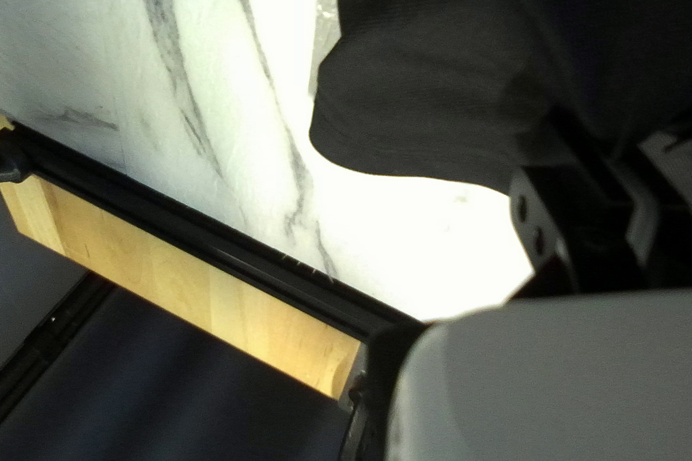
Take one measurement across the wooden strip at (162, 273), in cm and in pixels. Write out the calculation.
Physical size ≈ 28.6 cm
Opposite edges: (0, 189), (349, 371)
Size in pixels = √((349 - 0)² + (371 - 189)²) = 394 px
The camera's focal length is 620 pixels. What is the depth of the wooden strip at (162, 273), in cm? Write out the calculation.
Depth = focal length × physical size / size in pixels = 620 × 28.6 / 394 = 45.0 cm
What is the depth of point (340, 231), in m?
0.289
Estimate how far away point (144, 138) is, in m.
0.310
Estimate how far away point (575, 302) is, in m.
0.077
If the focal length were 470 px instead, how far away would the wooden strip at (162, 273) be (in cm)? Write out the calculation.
Depth = focal length × physical size / size in pixels = 470 × 28.6 / 394 = 34.1 cm
